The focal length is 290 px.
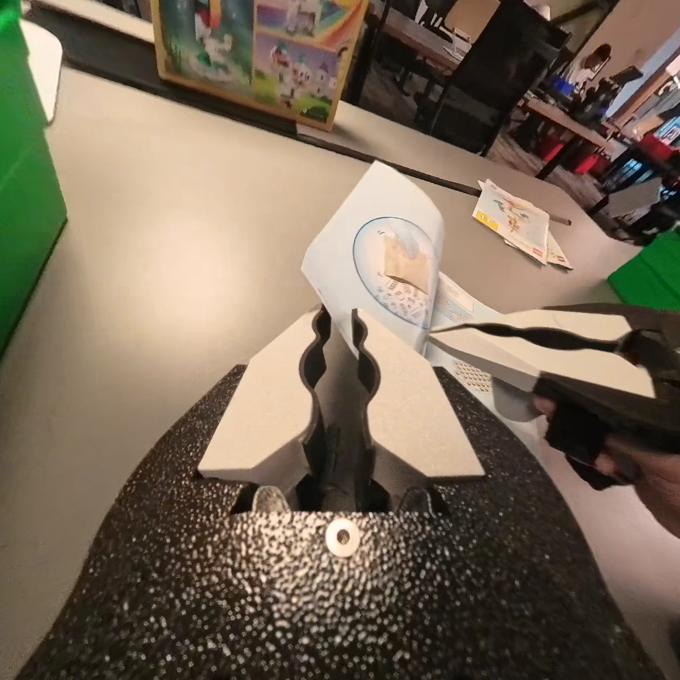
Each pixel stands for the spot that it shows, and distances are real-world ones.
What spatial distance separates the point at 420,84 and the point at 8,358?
16.980 ft

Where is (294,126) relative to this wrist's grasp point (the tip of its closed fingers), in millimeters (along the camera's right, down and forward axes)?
(-55, -245, 196)

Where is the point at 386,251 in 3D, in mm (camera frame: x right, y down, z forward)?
(28, -52, 167)

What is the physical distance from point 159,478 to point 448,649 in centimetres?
6.0

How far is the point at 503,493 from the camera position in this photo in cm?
6.0

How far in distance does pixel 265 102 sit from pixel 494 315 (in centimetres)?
35.2

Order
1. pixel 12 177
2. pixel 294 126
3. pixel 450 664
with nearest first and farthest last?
pixel 450 664 → pixel 12 177 → pixel 294 126

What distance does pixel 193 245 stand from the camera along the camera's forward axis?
0.199m

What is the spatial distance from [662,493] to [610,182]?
23.500 ft

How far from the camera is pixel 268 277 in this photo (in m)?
0.208

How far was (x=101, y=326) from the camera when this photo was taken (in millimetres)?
149

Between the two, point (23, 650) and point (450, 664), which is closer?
point (450, 664)

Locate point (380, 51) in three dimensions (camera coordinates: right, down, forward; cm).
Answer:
(47.9, -337.2, 333.9)

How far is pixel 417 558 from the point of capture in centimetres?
4.7

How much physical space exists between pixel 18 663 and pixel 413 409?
0.477ft

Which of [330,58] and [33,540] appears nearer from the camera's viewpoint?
[33,540]

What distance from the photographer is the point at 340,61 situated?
317 mm

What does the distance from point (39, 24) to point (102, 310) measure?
0.335m

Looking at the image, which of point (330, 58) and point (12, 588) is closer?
point (12, 588)

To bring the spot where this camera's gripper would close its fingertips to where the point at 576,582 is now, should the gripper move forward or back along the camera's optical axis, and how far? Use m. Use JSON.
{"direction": "back", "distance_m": 0.104}

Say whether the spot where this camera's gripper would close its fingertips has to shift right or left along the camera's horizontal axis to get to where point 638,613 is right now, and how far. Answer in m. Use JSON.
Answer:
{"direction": "right", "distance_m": 0.186}

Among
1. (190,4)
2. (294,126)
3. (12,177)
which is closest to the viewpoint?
(12,177)

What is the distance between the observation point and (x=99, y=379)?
0.448 ft

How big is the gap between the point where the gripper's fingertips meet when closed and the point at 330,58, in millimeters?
333

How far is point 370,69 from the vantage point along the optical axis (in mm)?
3563

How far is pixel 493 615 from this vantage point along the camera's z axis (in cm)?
4.1

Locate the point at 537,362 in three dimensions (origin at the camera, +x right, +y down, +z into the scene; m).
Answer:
(0.100, 0.012, 0.144)
